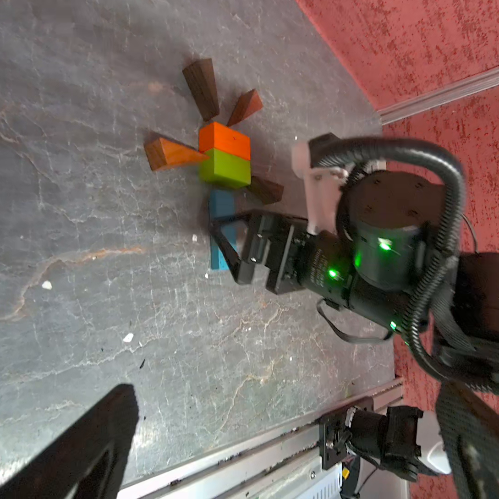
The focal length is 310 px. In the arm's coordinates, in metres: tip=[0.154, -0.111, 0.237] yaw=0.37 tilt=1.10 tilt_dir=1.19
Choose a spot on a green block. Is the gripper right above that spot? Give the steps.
Green block: at (225, 169)
Spot straight below the gripper: (38, 342)
Error right in the picture ≈ 0.148 m
Error up in the picture ≈ 0.170 m
Picture right, in the arm's axes = (cos(yaw), sin(yaw)) = (cos(0.37), sin(0.37)) = (0.932, 0.362)
Picture up, in the arm's axes = (-sin(yaw), cos(yaw)) = (-0.362, 0.932)
Move = error right · picture right + error up · picture up = 0.148 · (0.932, 0.362) + 0.170 · (-0.362, 0.932) = (0.076, 0.212) m
New position = tip + move = (0.154, -0.111) + (0.076, 0.212) = (0.230, 0.101) m
Distance to move = √(0.076² + 0.212²) = 0.225 m
Lined up (within 0.02 m)? 0.225 ≥ 0.02, so no
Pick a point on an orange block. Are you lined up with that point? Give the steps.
Orange block: at (219, 137)
Spot straight below the gripper: (38, 342)
Error right in the picture ≈ 0.137 m
Error up in the picture ≈ 0.206 m
Picture right, in the arm's axes = (cos(yaw), sin(yaw)) = (cos(0.37), sin(0.37)) = (0.932, 0.362)
Picture up, in the arm's axes = (-sin(yaw), cos(yaw)) = (-0.362, 0.932)
Move = error right · picture right + error up · picture up = 0.137 · (0.932, 0.362) + 0.206 · (-0.362, 0.932) = (0.053, 0.242) m
New position = tip + move = (0.154, -0.111) + (0.053, 0.242) = (0.207, 0.131) m
Distance to move = √(0.053² + 0.242²) = 0.248 m
Lined up (within 0.02 m)? 0.248 ≥ 0.02, so no
